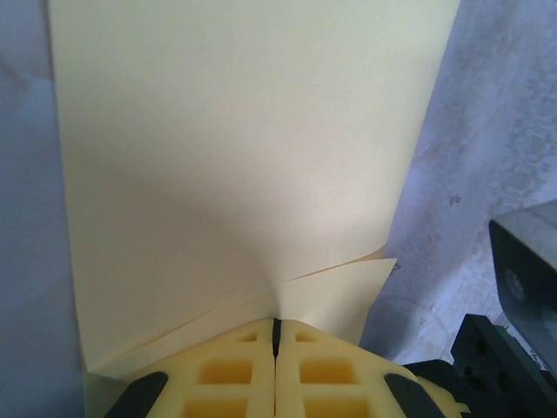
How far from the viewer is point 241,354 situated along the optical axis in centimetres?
7.1

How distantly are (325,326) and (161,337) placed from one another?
63mm

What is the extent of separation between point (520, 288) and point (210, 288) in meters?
0.09

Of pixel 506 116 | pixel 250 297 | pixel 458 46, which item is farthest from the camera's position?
pixel 506 116

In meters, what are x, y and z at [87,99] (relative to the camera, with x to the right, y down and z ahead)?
(-0.026, -0.015, 0.047)

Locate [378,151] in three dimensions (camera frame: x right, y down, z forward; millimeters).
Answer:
(31, -18, 102)

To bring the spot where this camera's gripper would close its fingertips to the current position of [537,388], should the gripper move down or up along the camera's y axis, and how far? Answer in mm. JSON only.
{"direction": "down", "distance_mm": 26}

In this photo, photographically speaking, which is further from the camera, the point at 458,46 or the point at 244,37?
the point at 458,46

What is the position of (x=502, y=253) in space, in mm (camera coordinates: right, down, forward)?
(71, 13, 105)

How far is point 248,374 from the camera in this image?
7.1 centimetres

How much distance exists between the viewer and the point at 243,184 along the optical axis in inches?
2.77

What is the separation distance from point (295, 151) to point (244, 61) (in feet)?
0.08

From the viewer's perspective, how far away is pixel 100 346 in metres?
0.06

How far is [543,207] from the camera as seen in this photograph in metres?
0.10

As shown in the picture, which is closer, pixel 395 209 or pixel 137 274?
pixel 137 274

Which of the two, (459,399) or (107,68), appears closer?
(107,68)

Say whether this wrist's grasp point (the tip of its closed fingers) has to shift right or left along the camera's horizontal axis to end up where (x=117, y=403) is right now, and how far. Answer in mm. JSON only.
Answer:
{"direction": "left", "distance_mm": 26}

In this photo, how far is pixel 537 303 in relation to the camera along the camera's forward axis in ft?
0.31

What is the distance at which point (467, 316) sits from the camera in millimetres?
149

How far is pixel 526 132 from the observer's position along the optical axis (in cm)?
21.3

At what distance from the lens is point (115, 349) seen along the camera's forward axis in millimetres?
63

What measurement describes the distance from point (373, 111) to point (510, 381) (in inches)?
4.21

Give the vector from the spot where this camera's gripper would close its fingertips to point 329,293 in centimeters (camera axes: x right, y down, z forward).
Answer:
(1.7, -0.8, 1.6)

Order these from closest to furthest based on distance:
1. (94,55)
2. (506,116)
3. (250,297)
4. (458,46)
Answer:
(94,55) < (250,297) < (458,46) < (506,116)

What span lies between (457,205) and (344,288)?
0.298 ft

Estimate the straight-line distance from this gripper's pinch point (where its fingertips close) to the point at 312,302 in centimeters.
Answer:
1.7

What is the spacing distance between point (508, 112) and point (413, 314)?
116mm
